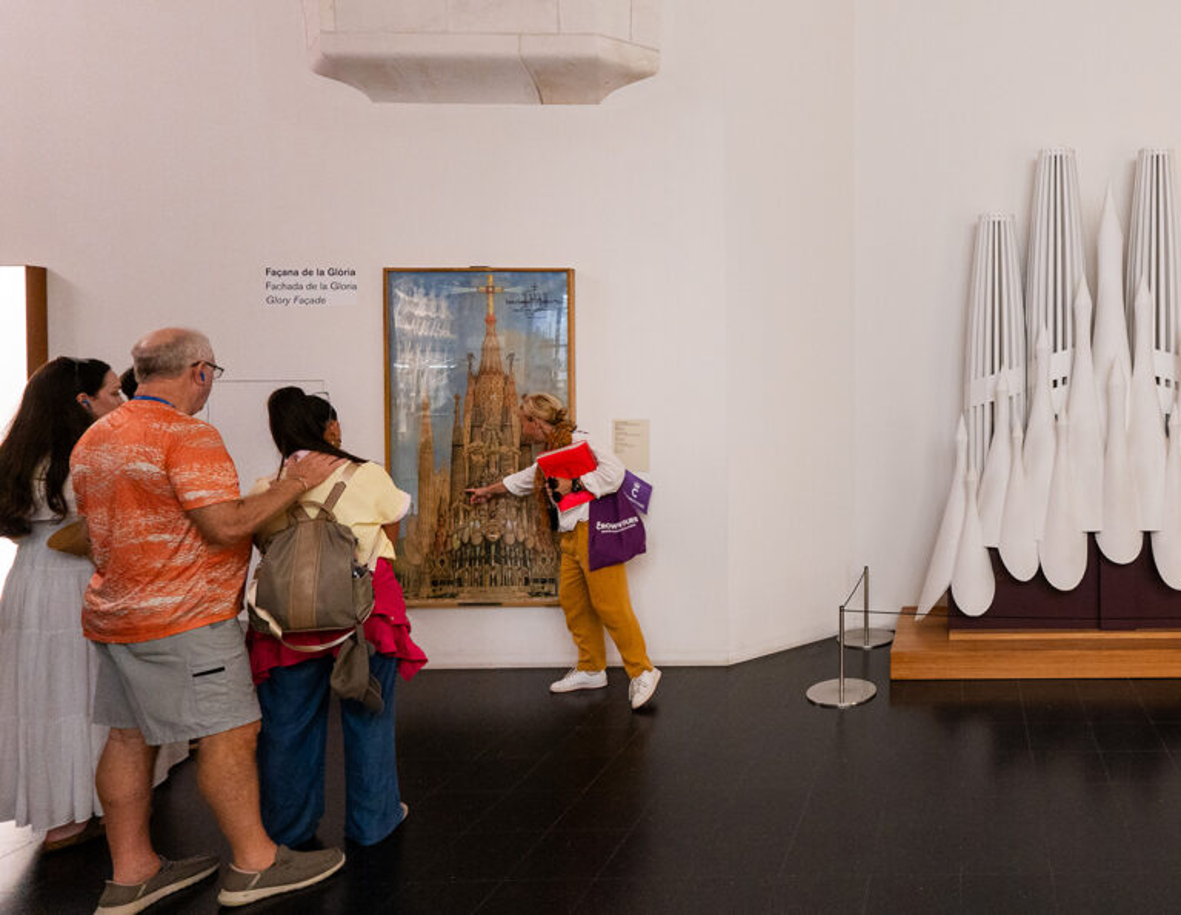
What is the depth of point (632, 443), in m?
6.000
